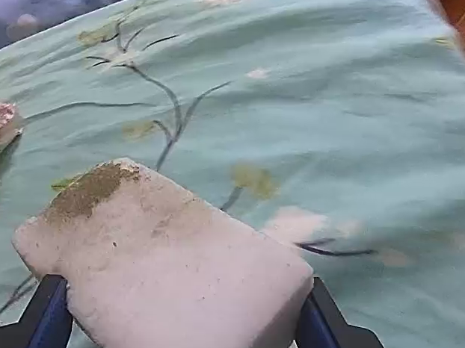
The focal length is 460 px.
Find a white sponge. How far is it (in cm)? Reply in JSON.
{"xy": [169, 287], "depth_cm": 10.6}
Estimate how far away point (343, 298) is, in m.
0.14
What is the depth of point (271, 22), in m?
0.26
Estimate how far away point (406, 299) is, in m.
0.13
